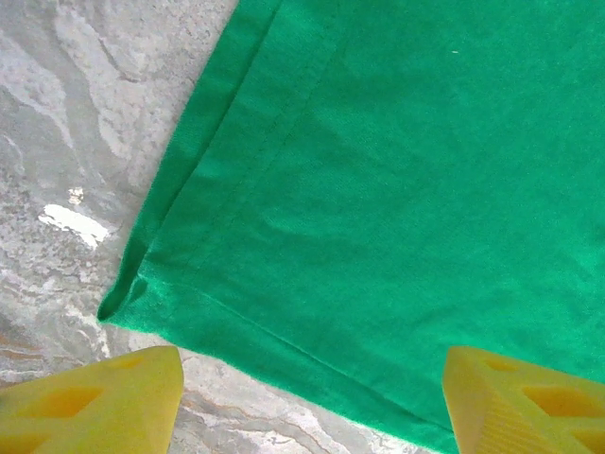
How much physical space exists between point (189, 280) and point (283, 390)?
0.07m

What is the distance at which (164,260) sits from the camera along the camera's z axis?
12.0 cm

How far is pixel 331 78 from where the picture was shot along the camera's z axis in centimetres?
11.5

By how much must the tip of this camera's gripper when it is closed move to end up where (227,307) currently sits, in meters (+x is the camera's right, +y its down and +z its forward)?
(-0.030, -0.006, 0.039)

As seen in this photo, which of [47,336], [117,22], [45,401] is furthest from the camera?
[47,336]

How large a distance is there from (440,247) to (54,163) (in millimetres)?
135

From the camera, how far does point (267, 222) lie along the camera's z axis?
0.13 meters

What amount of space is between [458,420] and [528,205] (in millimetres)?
101

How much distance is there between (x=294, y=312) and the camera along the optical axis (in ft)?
0.46

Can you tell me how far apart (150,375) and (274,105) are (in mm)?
81

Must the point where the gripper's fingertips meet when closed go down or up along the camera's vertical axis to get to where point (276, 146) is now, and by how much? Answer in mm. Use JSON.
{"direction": "up", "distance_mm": 61}

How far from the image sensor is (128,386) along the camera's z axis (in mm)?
70

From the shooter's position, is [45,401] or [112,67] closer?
[45,401]

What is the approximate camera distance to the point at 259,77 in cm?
11.0

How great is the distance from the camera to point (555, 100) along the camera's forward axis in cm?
13.6

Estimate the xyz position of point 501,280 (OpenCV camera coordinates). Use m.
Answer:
(0.084, 0.023, 0.160)

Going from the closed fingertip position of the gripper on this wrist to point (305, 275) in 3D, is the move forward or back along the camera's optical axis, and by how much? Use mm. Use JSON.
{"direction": "forward", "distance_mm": 43}

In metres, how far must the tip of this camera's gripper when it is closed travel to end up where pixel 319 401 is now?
0.07

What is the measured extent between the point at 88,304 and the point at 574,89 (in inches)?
7.41

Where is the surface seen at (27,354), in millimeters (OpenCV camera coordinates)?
(-93, 42, 123)

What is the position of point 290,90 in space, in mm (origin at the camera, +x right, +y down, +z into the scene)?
(-5, -42, 114)

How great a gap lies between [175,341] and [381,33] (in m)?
0.12

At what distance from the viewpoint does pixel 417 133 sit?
0.13 m

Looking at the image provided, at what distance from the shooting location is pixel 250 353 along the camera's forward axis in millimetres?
140

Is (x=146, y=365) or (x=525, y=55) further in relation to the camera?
(x=525, y=55)

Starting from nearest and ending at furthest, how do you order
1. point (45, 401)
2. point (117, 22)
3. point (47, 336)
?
1. point (45, 401)
2. point (117, 22)
3. point (47, 336)

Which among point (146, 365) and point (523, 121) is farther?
point (523, 121)
